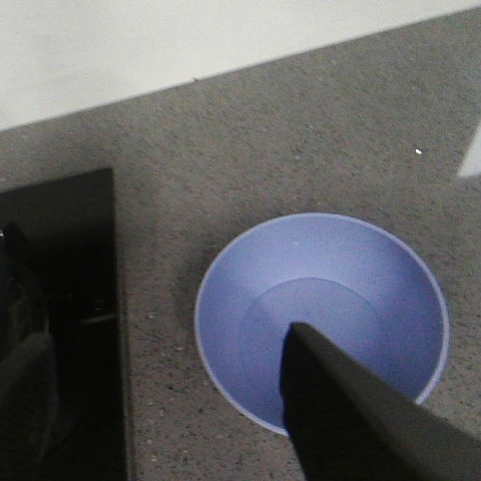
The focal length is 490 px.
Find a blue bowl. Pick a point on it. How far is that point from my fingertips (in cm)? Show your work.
Where the fingertips would meet: at (173, 363), depth: about 11.7 cm
Blue bowl: at (330, 271), depth: about 36.8 cm
Ahead = object depth - fingertip depth = 36.8 - 11.7 = 25.1 cm
Right of the fingertips: about 11.9 cm
Down from the fingertips: about -0.1 cm
Distance = sqrt(ahead^2 + right^2 + down^2) = sqrt(25.1^2 + 11.9^2 + (-0.1)^2) = 27.8 cm
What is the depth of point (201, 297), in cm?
32.7
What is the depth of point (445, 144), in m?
0.43
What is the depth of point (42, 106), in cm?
55.4
